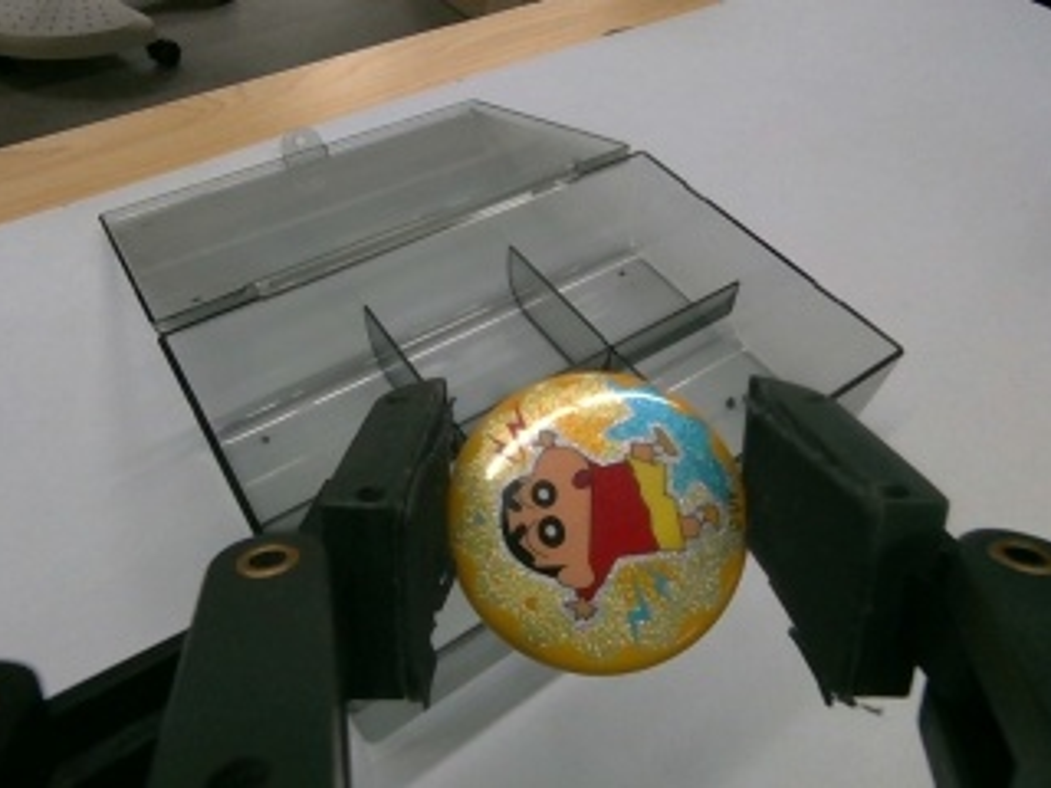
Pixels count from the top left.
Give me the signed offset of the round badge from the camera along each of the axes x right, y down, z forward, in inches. [0.3, 0.5, 3.4]
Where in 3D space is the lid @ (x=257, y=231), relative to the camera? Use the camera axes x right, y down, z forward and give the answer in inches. [-4.3, -2.7, 11.6]
